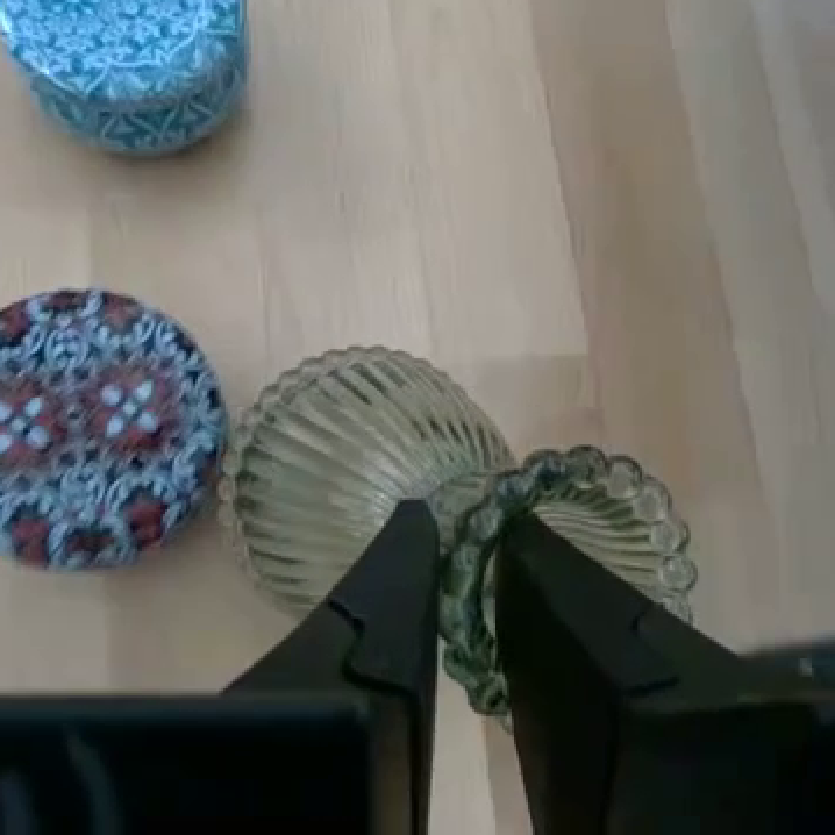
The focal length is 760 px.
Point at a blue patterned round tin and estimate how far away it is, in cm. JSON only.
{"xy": [131, 63], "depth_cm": 18.4}
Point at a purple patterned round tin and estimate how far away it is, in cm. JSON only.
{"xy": [73, 426], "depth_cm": 16.1}
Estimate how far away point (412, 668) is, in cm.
6.4
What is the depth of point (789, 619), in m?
0.221
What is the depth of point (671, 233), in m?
0.241
